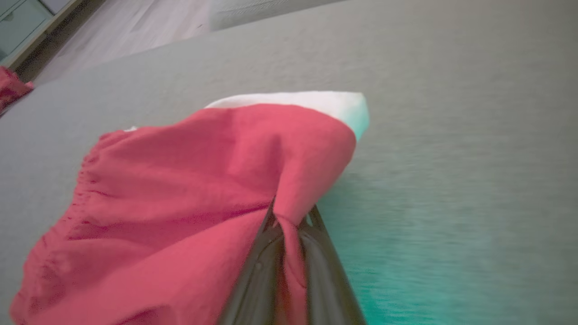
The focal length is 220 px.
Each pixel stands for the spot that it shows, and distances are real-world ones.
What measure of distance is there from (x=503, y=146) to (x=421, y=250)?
73mm

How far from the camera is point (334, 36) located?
0.190 metres

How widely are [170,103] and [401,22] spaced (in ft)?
0.689

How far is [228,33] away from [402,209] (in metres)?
0.260

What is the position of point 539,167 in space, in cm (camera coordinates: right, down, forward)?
(12.3, -0.6, 10.4)

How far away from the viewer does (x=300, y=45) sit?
19.5 cm

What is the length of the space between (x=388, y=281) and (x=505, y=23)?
21.0 cm

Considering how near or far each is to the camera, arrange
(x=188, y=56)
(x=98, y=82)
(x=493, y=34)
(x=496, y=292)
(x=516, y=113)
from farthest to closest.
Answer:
1. (x=98, y=82)
2. (x=188, y=56)
3. (x=493, y=34)
4. (x=516, y=113)
5. (x=496, y=292)

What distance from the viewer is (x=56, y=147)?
0.719 feet

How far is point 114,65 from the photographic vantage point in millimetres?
294

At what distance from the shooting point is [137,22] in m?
1.429

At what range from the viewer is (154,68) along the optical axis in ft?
0.809

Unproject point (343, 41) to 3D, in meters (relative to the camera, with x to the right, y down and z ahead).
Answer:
(0.045, -0.116, 0.183)

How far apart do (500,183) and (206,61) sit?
0.252 m

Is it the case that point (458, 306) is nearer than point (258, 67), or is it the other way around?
point (458, 306)

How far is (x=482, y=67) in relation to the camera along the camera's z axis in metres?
0.139

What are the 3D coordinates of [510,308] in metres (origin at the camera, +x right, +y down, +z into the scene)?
(0.089, 0.052, 0.085)

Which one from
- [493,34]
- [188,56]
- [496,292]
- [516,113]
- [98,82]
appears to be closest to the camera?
[496,292]

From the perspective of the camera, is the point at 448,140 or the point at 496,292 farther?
the point at 448,140

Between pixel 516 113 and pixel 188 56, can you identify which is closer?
pixel 516 113

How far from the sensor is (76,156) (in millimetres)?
200

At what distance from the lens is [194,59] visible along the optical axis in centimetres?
23.2

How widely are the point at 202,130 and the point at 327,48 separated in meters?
0.129
